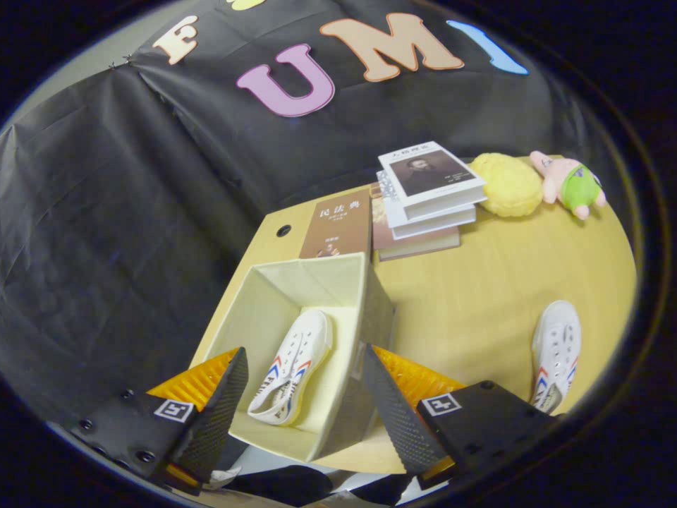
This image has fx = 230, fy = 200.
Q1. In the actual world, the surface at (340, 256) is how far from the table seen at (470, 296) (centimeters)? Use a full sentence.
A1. A straight line from the surface at (340, 256) to the table seen at (470, 296) would be 24 cm long.

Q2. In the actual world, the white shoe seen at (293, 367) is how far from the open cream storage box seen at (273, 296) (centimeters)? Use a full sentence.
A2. A straight line from the white shoe seen at (293, 367) to the open cream storage box seen at (273, 296) would be 15 cm long.

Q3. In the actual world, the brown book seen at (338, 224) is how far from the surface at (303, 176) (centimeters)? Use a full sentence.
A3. A straight line from the brown book seen at (338, 224) to the surface at (303, 176) would be 46 cm long.

